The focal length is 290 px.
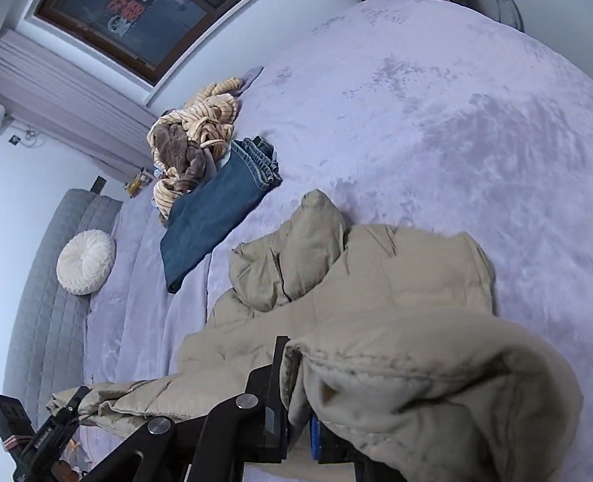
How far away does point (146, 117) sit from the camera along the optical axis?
66.24 inches

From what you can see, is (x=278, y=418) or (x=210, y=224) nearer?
(x=278, y=418)

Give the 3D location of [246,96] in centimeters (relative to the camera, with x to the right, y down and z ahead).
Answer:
(-21.0, -62.1, 108.7)

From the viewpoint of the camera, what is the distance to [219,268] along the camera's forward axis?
0.616 m

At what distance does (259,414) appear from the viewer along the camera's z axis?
0.241 ft

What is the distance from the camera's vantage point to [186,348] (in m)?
0.501

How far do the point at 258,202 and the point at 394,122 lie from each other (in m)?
0.334

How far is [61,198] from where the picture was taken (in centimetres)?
148.8

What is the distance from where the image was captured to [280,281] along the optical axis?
15.77 inches

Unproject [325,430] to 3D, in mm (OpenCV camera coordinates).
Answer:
(8, 53, 67)

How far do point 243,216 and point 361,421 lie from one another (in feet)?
1.979

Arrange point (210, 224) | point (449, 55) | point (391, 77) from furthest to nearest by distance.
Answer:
point (210, 224)
point (391, 77)
point (449, 55)

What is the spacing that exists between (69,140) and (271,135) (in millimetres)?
1976

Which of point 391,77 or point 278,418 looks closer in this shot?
point 278,418

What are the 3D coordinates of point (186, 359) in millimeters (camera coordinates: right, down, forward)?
(-218, 227, 490)

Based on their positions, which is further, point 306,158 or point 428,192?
point 306,158

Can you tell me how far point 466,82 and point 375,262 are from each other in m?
0.395

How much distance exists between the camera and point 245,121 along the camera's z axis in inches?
36.78

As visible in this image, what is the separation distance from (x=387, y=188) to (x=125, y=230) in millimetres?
1392

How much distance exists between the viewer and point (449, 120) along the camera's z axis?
1.247ft

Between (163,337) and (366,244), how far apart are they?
545 mm

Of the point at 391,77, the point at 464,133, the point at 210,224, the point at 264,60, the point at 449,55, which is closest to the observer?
the point at 464,133

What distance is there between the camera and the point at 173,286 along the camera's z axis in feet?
2.319
